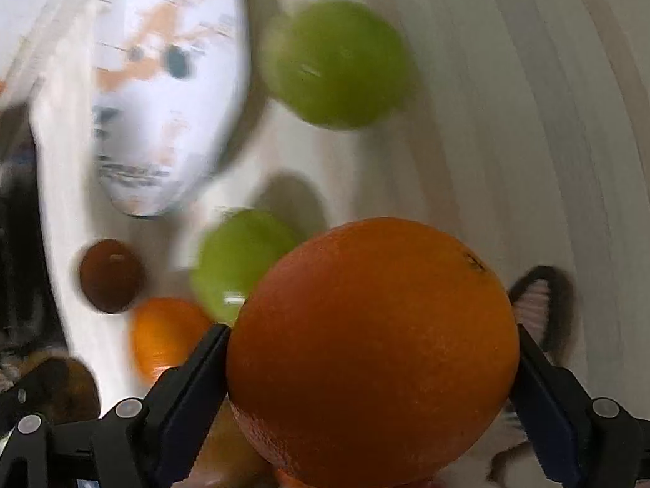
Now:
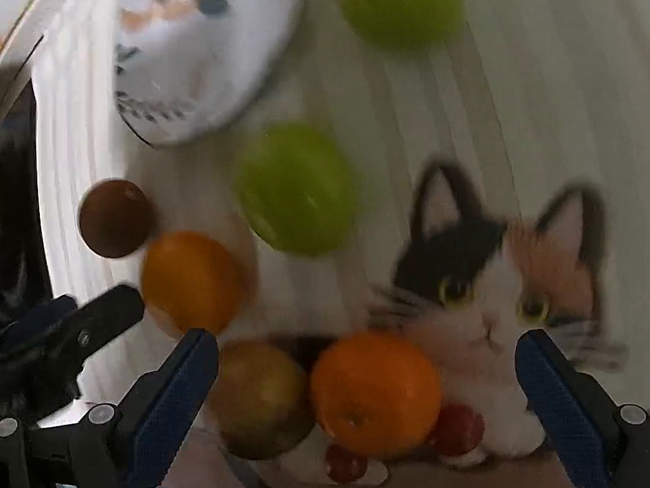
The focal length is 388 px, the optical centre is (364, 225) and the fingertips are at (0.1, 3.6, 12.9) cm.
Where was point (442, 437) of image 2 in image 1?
out of view
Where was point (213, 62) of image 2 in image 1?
[180, 127]
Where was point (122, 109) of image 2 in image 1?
[102, 173]
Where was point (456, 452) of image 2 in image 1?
out of view
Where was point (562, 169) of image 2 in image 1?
[526, 250]
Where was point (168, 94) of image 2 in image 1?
[143, 158]
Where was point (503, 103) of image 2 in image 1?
[463, 179]
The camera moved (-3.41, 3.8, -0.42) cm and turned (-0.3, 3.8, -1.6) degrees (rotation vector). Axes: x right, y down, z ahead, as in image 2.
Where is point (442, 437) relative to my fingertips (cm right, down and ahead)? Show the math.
Match in image 1: out of view, so can't triangulate
Depth ~ 18.0 cm
Right of the camera ~ 4.1 cm
Down from the camera ~ 11.2 cm
From the fingertips = (right, down, depth) - fingertips = (4.1, 11.2, 18.0) - (0.1, 3.6, 12.9) = (4.0, 7.6, 5.1) cm
Between the fingers? no
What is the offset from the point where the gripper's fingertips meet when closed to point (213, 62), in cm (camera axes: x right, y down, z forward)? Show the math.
Match in image 1: (180, 127)
Lens distortion: noticeable, but triangulation still works here
With the camera's turn undone = (180, 127) rotated by (0.3, -3.8, 1.6) degrees = (150, 116)
Disparity in x = 150 - 213 = -63 px
Pixels from centre = 150 - 364 = -214 px
Depth = (focal length * move right - pixels from centre * move ahead) / disparity = (388 * (-3.41) - (-214) * (-0.42)) / (-63) = (-1323.08 - 89.88) / (-63) = -1412.96 / (-63) = 22.4 cm
Right of the camera ~ -10.0 cm
Down from the camera ~ -10.7 cm
From the fingertips = (right, down, depth) - fingertips = (-10.0, -10.7, 22.4) - (0.1, 3.6, 12.9) = (-10.1, -14.3, 9.5) cm
Between the fingers? no
